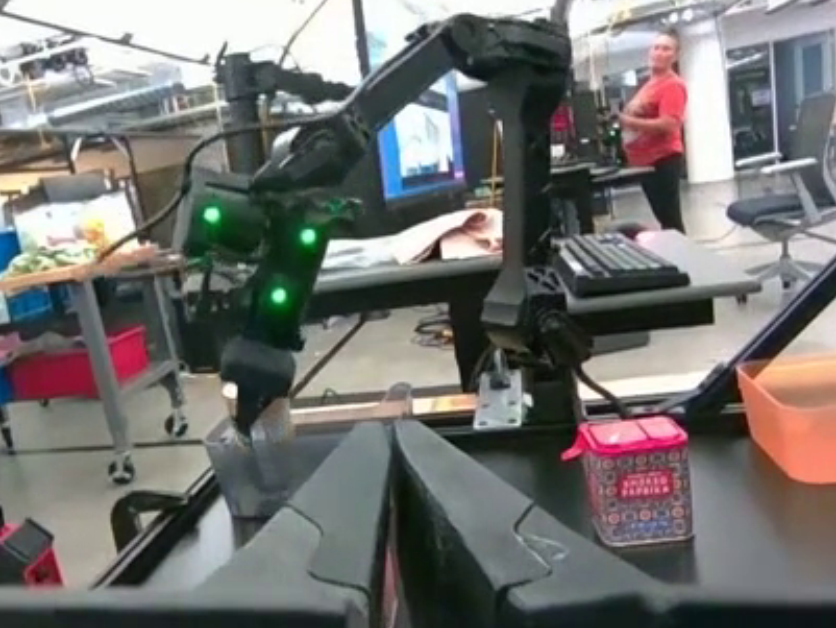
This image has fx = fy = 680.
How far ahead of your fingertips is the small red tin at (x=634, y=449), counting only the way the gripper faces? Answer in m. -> 0.326
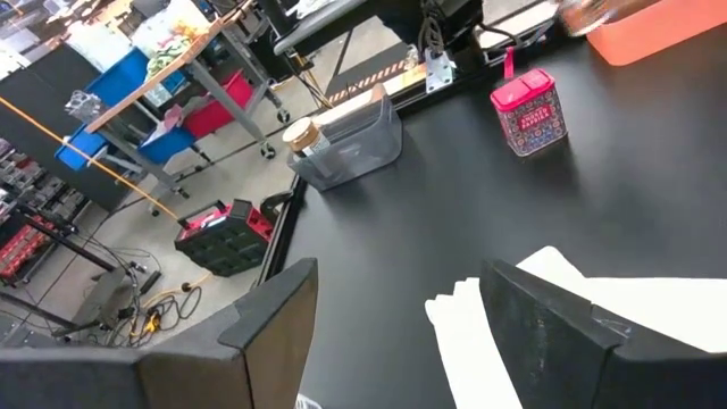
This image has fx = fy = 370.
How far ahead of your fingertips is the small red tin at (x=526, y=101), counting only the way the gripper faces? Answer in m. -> 0.341
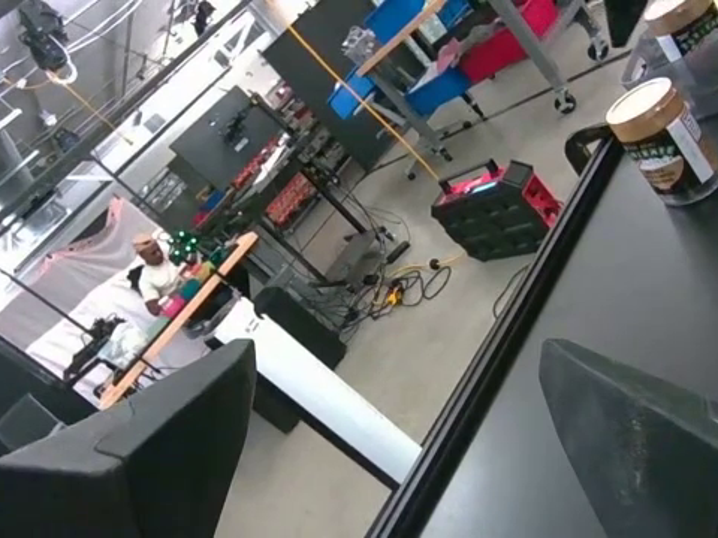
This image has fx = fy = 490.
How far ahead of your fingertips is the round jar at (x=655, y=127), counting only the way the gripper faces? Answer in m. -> 0.345
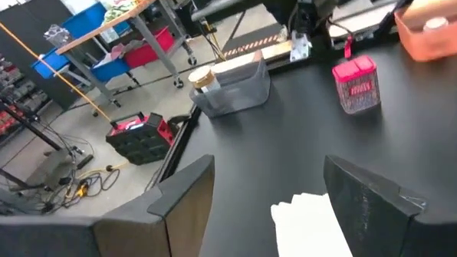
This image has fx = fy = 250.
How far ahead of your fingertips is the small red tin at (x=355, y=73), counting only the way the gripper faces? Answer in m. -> 0.326
